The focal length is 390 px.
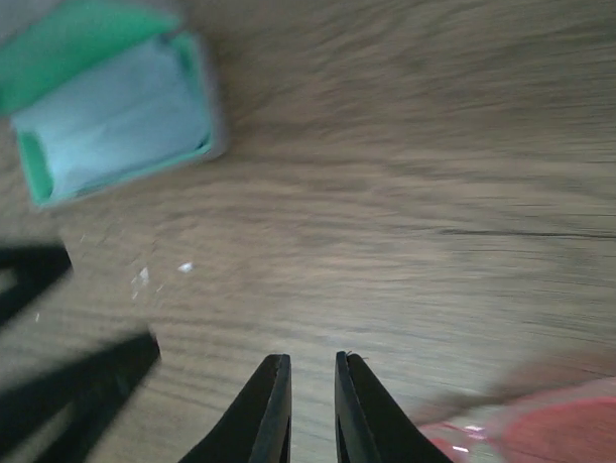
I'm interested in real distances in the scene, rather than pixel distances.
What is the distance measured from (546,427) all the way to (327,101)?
0.18m

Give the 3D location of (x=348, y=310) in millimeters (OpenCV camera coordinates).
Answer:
(21, 41, 207)

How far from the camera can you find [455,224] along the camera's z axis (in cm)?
18.1

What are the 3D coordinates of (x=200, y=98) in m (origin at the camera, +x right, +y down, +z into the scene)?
(-0.061, -0.075, 0.220)

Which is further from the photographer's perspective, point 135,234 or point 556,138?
point 135,234

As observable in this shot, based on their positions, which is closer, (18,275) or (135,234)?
(18,275)

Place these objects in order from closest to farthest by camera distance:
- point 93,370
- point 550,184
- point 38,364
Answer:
1. point 93,370
2. point 550,184
3. point 38,364

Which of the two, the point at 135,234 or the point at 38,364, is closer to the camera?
the point at 135,234

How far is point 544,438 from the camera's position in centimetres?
17.8

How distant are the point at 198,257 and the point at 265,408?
18.5 cm

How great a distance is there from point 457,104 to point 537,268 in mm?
80

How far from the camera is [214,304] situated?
9.51 inches

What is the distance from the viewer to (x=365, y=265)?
20.0 cm

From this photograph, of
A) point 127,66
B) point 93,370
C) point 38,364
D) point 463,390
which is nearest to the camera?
point 93,370

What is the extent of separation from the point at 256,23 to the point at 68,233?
20.2cm

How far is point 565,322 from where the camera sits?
168 mm

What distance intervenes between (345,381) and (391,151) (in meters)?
0.13

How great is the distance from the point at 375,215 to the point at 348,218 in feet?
0.05

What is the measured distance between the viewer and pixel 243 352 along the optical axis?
238 mm

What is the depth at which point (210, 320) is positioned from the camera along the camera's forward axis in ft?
0.80

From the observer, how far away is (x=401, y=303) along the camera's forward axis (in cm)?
19.5

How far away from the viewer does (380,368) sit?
20.4 cm

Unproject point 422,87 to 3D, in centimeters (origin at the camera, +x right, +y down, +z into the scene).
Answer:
(5.2, -6.5, 17.8)
